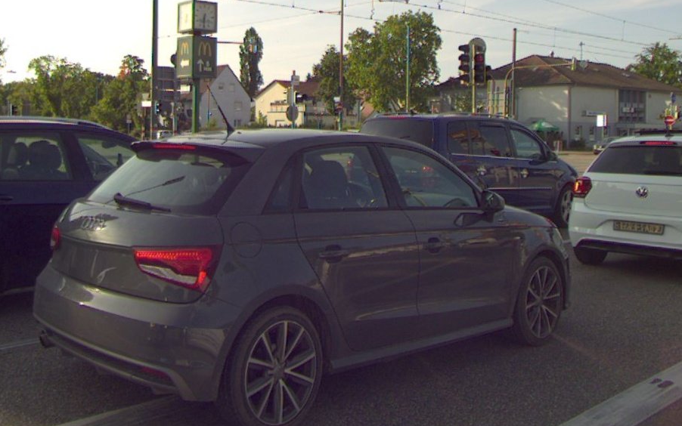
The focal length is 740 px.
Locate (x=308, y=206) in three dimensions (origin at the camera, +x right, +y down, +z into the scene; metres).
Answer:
(-0.18, -0.03, 3.86)

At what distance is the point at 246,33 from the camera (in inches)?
1708

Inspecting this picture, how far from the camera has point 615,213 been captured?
8099mm

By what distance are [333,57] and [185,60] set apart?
2047 inches

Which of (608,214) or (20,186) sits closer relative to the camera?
(20,186)

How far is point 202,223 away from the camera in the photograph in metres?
3.38

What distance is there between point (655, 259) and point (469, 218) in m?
4.51

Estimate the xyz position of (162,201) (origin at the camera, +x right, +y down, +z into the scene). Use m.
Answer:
(-0.87, -0.05, 3.57)

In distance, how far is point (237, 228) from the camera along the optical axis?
11.4ft

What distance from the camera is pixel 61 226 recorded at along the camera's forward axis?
12.7ft

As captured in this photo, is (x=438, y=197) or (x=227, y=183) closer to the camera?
(x=227, y=183)

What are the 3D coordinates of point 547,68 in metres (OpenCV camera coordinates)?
(21.27, -14.72, 80.80)

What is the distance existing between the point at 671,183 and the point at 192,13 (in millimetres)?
18969

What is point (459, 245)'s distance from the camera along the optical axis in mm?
4738

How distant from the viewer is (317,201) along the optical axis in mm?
3963

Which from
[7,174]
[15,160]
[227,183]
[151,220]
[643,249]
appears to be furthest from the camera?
[643,249]

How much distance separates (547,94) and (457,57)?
203ft

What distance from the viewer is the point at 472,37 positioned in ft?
70.5

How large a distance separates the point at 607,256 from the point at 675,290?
123 centimetres

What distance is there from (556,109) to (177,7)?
61946 millimetres

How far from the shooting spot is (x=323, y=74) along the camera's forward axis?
246 ft

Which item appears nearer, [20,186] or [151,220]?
[151,220]

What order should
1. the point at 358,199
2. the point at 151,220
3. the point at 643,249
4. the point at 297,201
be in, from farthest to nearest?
1. the point at 643,249
2. the point at 358,199
3. the point at 297,201
4. the point at 151,220
